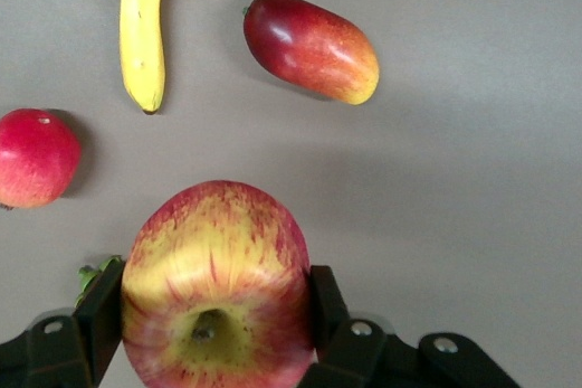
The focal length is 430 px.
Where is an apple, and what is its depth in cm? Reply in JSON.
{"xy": [216, 285], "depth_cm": 12.3}
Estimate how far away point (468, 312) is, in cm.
42.8
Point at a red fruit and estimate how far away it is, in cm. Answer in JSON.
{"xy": [30, 151], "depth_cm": 32.5}
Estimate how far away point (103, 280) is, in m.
0.142
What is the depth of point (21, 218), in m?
0.399
